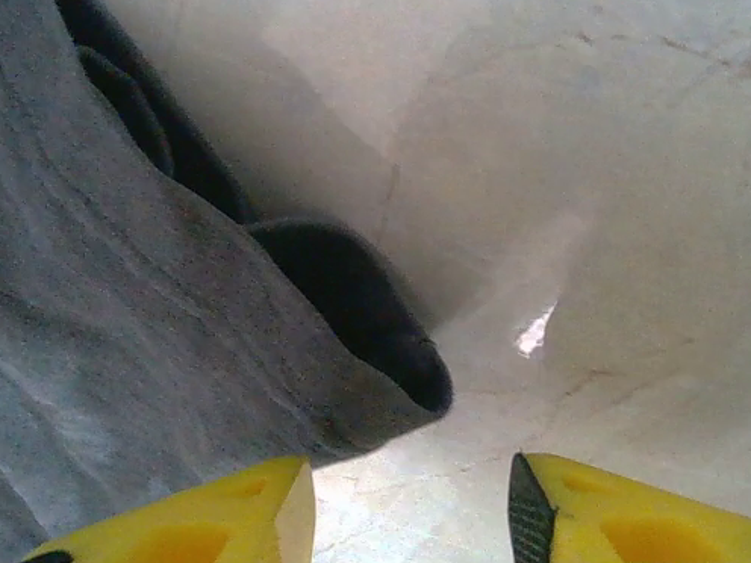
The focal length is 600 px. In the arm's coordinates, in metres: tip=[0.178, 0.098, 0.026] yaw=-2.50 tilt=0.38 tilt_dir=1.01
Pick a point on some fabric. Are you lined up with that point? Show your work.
Fabric: at (124, 353)
Spot straight below the gripper: (432, 433)
Gap right in the picture ≈ -0.064 m
Gap up in the picture ≈ 0.001 m
Picture right, in the arm's axes = (cos(yaw), sin(yaw)) = (cos(-2.50), sin(-2.50)) = (-0.801, -0.598)
Picture up, in the arm's axes = (-sin(yaw), cos(yaw)) = (0.598, -0.801)
Move = gap right × picture right + gap up × picture up = -0.064 × (-0.801, -0.598) + 0.001 × (0.598, -0.801) = (0.052, 0.037) m
Goal = tip + move = (0.178, 0.098) + (0.052, 0.037) = (0.230, 0.135) m
Length of the move = √(0.052² + 0.037²) = 0.064 m
Lined up (within 0.02 m)? 0.064 ≥ 0.02, so no
